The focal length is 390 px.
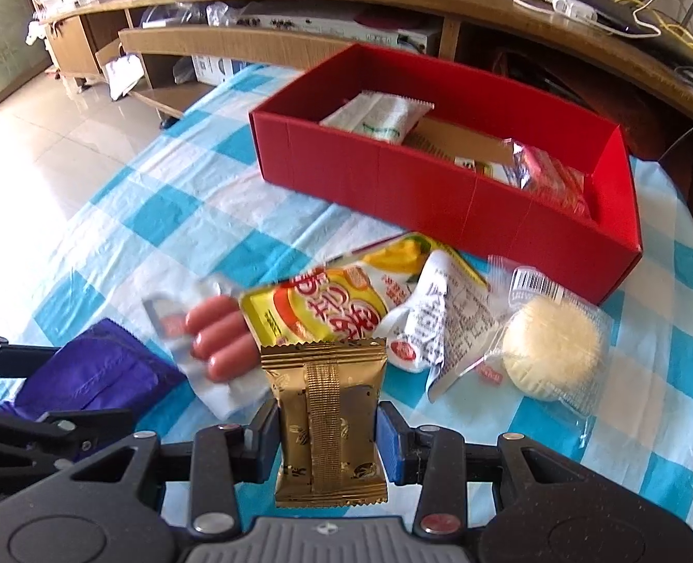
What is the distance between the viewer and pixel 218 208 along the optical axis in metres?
0.30

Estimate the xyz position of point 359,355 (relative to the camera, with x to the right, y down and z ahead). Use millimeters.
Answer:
(5, 27, 139)

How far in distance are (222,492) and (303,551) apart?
0.02m

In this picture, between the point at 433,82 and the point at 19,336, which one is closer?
the point at 19,336

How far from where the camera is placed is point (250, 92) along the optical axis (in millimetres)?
418

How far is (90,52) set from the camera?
0.84m

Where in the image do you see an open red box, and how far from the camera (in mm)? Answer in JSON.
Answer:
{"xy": [427, 193], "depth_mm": 245}

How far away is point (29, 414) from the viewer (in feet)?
0.46

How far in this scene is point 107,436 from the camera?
0.14m

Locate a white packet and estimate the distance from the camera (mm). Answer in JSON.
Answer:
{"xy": [383, 116], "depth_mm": 296}

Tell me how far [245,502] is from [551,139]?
39.9 centimetres

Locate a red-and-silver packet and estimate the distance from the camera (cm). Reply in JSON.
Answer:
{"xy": [551, 178], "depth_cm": 26.9}

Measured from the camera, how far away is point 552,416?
0.655 feet

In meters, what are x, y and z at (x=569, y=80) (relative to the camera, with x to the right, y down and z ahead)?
(0.271, -0.250, 0.366)

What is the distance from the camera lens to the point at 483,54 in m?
0.40

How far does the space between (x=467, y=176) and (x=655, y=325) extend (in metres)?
0.20

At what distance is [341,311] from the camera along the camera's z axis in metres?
0.22

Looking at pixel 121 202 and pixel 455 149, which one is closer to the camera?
pixel 121 202

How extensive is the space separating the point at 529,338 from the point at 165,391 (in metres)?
0.20

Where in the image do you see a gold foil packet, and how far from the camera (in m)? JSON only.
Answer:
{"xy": [329, 421], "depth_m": 0.132}

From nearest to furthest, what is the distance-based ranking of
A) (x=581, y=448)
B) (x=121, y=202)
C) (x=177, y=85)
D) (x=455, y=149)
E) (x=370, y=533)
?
(x=370, y=533) → (x=581, y=448) → (x=121, y=202) → (x=455, y=149) → (x=177, y=85)
